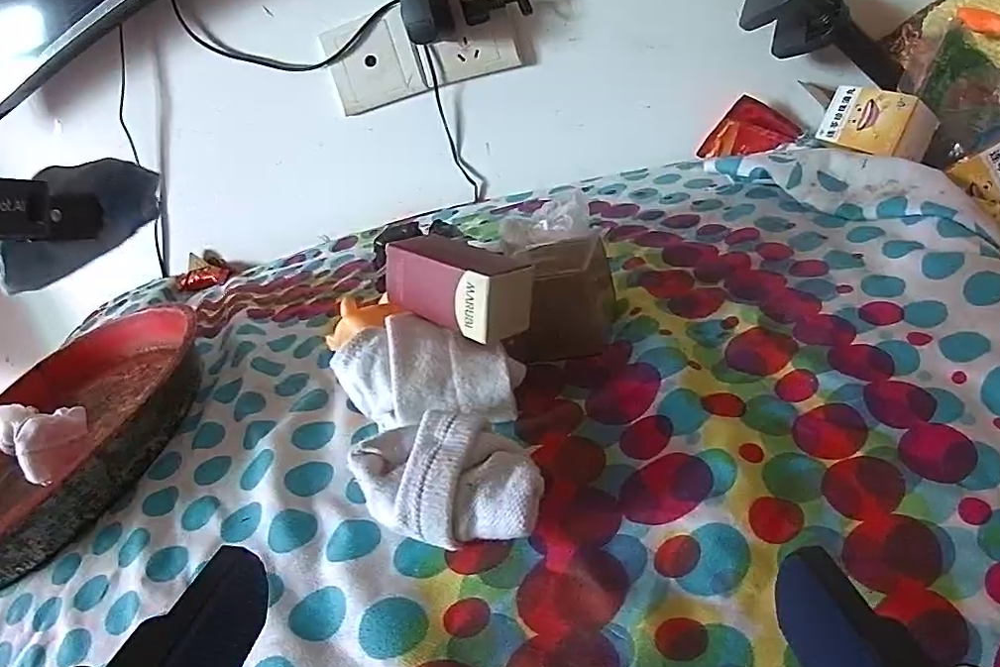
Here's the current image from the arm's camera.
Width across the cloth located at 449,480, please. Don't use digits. Six centimetres
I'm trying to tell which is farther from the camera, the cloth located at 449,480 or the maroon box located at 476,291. The maroon box
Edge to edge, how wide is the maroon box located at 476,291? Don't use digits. Four centimetres
